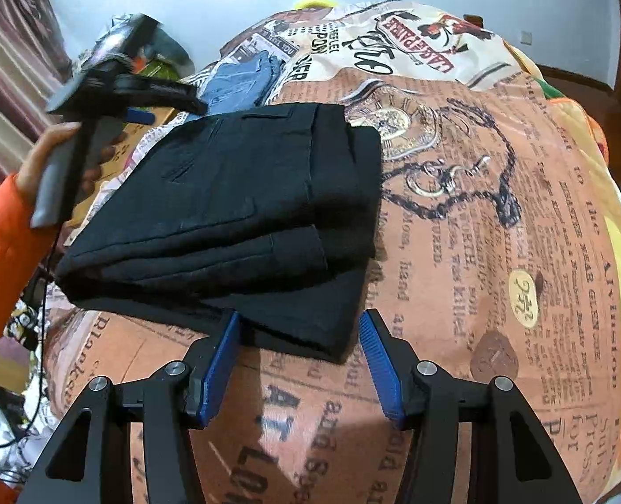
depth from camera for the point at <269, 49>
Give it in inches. around 22 in
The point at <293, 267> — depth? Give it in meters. around 0.12 m
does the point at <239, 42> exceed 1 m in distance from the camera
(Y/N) N
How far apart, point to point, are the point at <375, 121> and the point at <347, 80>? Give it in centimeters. around 11 cm
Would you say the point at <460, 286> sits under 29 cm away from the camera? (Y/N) Y
